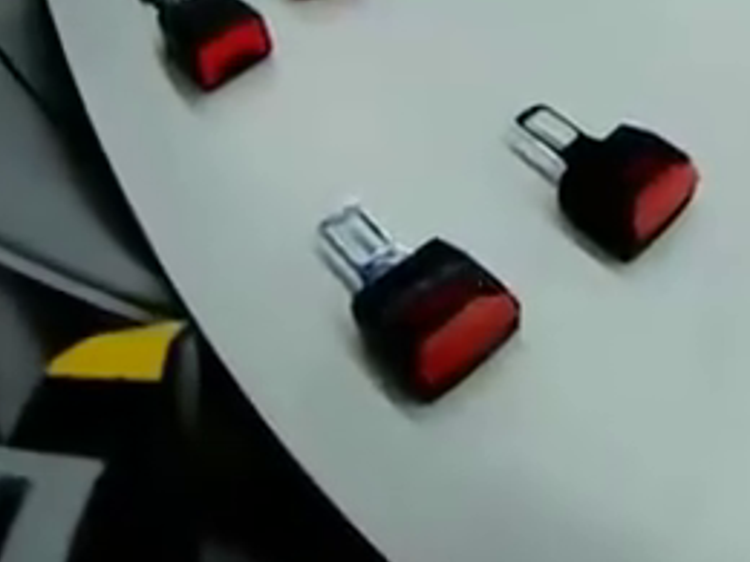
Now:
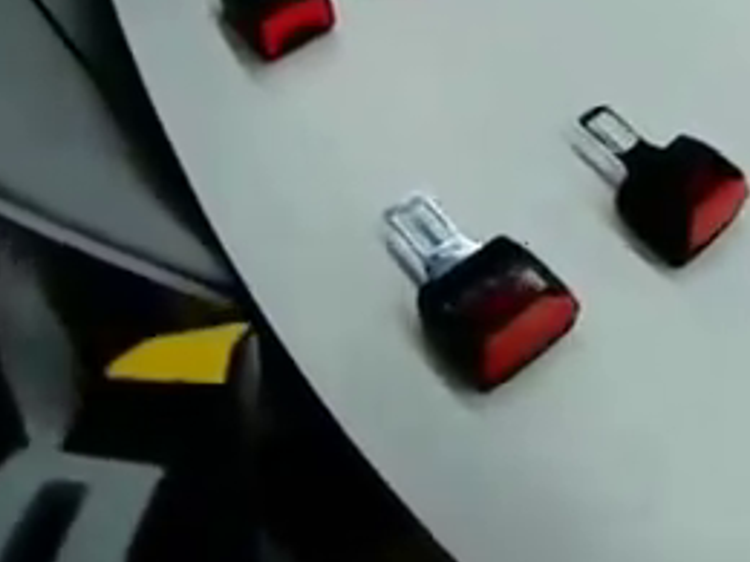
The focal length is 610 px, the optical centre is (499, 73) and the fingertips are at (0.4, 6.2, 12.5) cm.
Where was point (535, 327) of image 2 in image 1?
[473, 329]
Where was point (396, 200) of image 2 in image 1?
[331, 211]
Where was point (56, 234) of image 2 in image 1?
[16, 265]
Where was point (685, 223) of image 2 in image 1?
[628, 213]
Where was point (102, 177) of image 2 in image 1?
[56, 208]
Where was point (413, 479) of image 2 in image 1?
[356, 496]
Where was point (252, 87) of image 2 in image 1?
[192, 117]
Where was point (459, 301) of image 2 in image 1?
[394, 307]
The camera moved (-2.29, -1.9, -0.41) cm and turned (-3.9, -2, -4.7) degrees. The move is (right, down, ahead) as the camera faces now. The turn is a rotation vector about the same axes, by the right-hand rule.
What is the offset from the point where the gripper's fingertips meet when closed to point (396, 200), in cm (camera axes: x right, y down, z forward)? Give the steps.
Match in image 1: (331, 211)
Lens distortion: too large to triangulate
Depth ~ 27.2 cm
Right of the camera ~ -4.7 cm
Down from the camera ~ 5.8 cm
Offset = (right, down, depth) - fingertips = (-4.7, 5.8, 27.2) - (0.4, 6.2, 12.5) = (-5.1, -0.4, 14.7) cm
Would closing now pinch that exact spot? no
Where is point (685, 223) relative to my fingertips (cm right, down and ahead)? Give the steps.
Match in image 1: (628, 213)
Lens distortion: too large to triangulate
Depth ~ 24.3 cm
Right of the camera ~ 7.8 cm
Down from the camera ~ 6.3 cm
Offset = (right, down, depth) - fingertips = (7.8, 6.3, 24.3) - (0.4, 6.2, 12.5) = (7.4, 0.1, 11.8) cm
Would closing now pinch that exact spot? no
